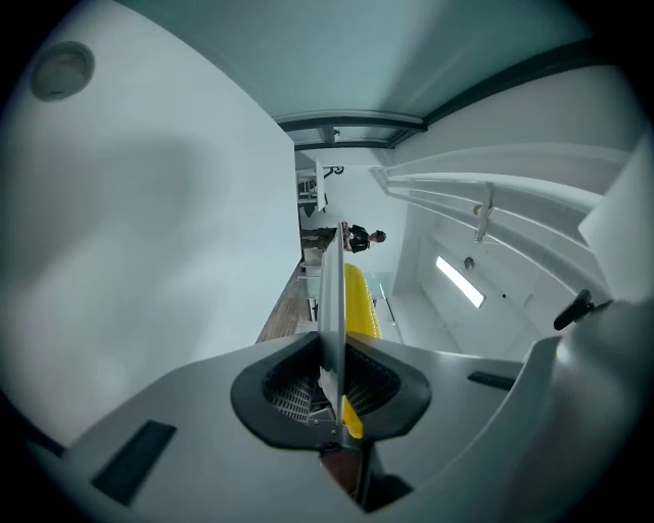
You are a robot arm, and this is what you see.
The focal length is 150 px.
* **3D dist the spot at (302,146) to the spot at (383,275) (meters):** 3.16
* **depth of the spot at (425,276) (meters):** 3.56
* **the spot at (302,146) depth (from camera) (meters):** 1.75
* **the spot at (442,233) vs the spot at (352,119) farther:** spot at (442,233)
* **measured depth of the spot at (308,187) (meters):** 2.29
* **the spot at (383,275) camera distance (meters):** 3.64
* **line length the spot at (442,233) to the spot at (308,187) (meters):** 2.78
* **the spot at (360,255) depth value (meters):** 3.47
